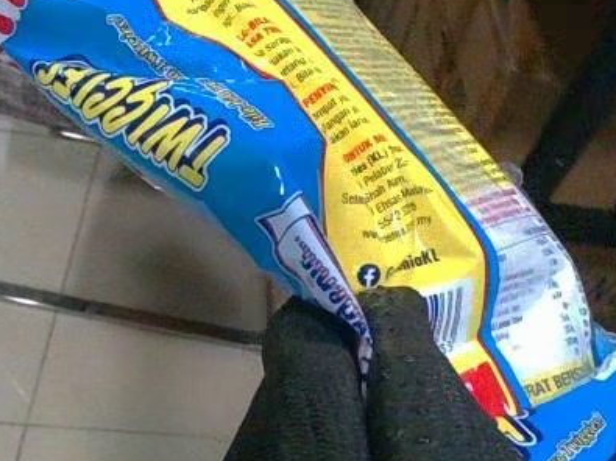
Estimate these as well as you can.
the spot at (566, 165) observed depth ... 44 centimeters
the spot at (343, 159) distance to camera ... 11 centimeters
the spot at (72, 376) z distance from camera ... 80 centimeters
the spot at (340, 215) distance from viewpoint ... 11 centimeters
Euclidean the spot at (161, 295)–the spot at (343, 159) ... 83 centimeters
